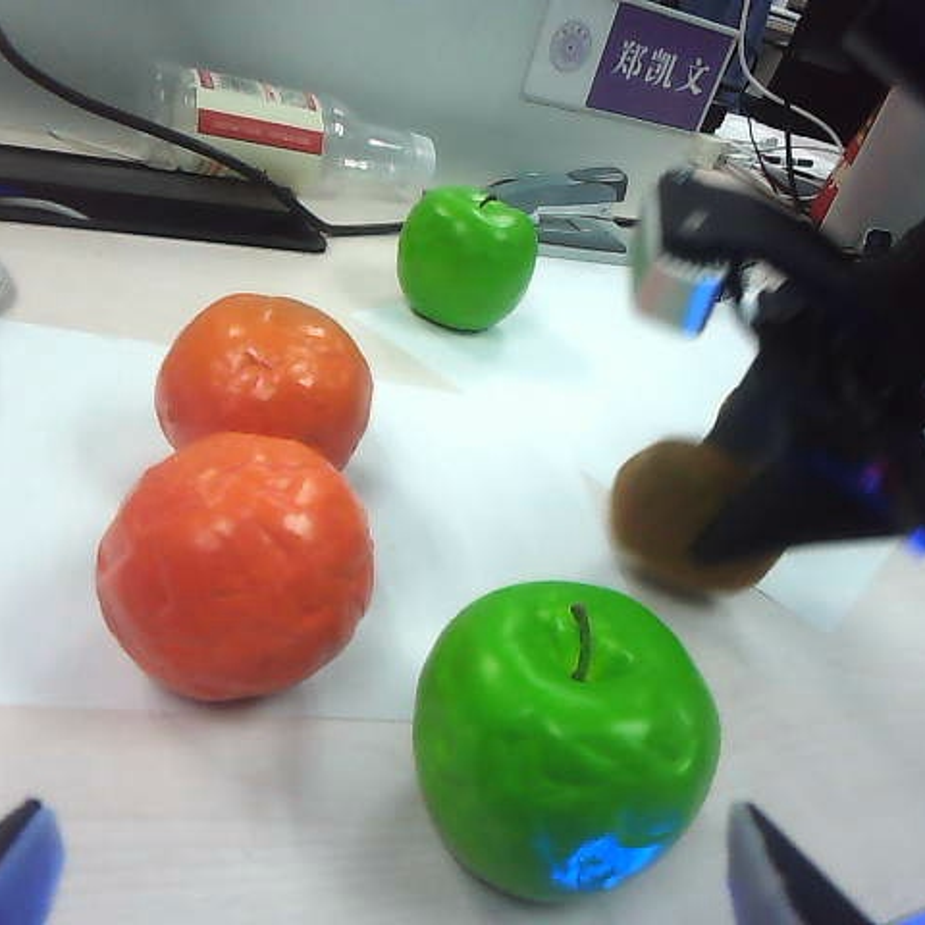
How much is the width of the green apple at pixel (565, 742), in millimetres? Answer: 79
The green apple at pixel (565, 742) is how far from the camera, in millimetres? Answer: 203
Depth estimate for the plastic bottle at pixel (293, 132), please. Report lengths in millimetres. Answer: 583
